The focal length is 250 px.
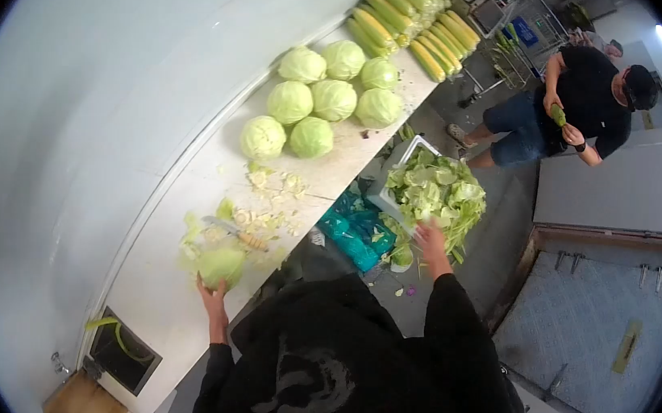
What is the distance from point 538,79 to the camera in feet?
3.194

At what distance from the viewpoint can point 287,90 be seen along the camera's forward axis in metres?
0.619

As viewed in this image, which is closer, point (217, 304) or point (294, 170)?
point (217, 304)

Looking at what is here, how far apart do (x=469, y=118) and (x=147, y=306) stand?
2.276 meters

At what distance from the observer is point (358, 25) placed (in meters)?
0.697

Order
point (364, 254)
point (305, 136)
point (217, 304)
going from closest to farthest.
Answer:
1. point (217, 304)
2. point (305, 136)
3. point (364, 254)

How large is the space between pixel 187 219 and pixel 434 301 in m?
0.706

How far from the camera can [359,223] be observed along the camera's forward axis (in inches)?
58.07

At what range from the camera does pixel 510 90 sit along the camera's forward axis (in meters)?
1.190

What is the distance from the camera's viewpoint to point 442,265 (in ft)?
1.915

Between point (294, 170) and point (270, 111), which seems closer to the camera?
point (270, 111)

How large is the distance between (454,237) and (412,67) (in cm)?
97.2

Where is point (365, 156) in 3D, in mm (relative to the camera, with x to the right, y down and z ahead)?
(111, -162, 783)

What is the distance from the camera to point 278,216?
28.57 inches

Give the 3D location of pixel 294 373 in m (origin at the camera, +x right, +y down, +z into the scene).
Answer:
(-0.054, 0.242, 0.295)

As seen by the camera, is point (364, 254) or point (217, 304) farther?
point (364, 254)

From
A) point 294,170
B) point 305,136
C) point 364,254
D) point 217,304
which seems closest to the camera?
point 217,304

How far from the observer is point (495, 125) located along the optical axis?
4.784 feet

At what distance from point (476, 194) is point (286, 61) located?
109.4 cm

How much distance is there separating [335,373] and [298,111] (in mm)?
613

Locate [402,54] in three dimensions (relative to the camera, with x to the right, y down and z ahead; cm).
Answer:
(27.3, -58.9, 79.6)

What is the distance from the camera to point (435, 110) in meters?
1.742

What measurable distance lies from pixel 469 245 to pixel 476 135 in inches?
43.33
